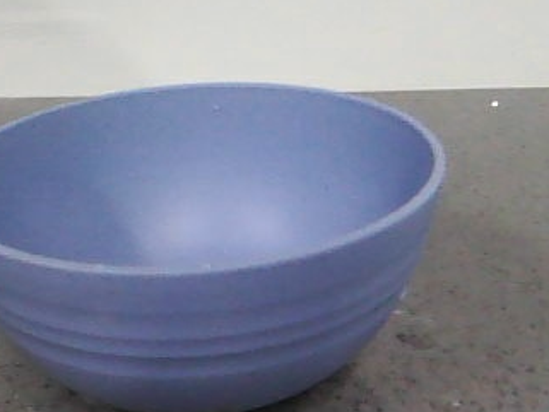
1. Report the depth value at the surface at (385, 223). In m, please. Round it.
0.20 m
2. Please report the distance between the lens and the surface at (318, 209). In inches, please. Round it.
12 in
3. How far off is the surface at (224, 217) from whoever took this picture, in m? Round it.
0.32 m
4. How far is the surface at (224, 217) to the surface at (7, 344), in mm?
93 mm
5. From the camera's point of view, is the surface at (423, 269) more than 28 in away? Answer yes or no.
No
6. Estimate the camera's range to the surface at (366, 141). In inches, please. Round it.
11 in
